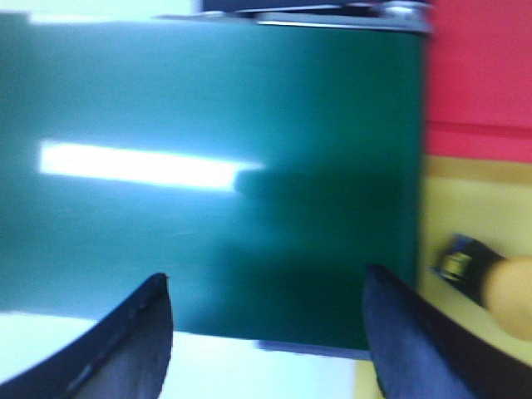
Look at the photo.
Query: Would you say the red tray near (478,76) is left or right of the gripper? Tell me briefly.
Result: Hmm, right.
Query: Would you say the yellow button near (499,283) is left or right of the gripper? Tell me briefly.
Result: Hmm, right.
Query: Along the gripper frame's vertical axis, how far is the red tray near (478,76) from where the gripper points? [cm] Tell me briefly.
Result: Looks like 4.7 centimetres up.
Query: What forward distance along the approach axis separates the fingertips from the red tray near (478,76)? [cm] Tell me briefly.
Result: Something like 16.9 centimetres.
